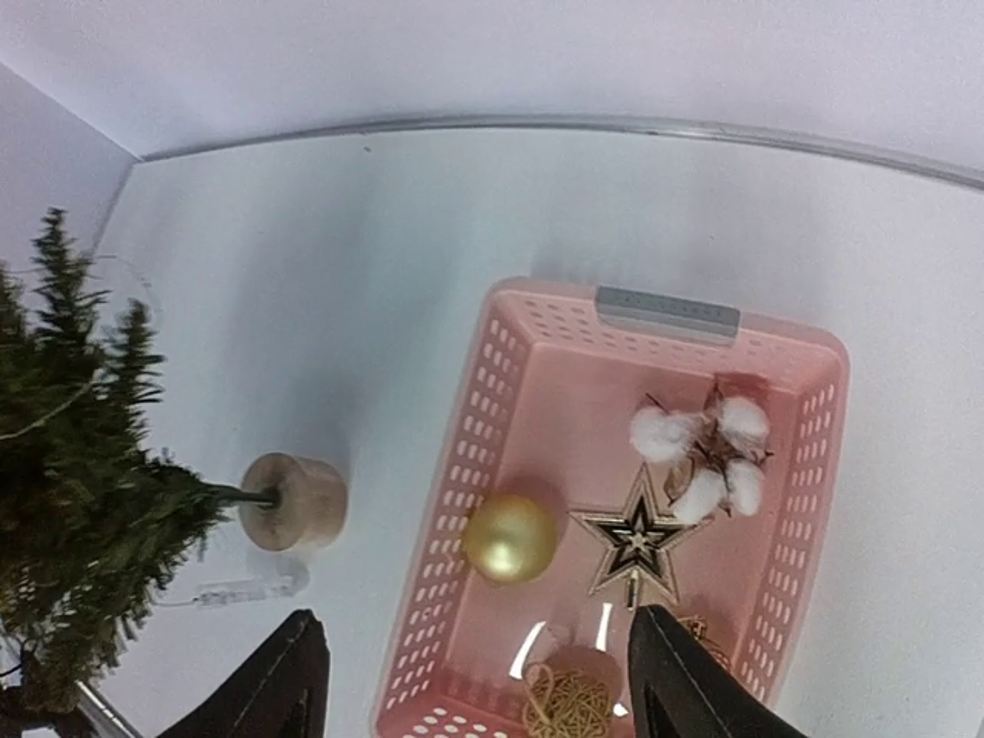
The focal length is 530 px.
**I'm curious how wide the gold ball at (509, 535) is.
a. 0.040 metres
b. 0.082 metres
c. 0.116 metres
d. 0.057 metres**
d.

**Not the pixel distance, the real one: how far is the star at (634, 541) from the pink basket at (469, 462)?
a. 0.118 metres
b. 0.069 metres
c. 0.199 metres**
a.

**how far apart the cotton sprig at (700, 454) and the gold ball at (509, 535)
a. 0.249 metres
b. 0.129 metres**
b.

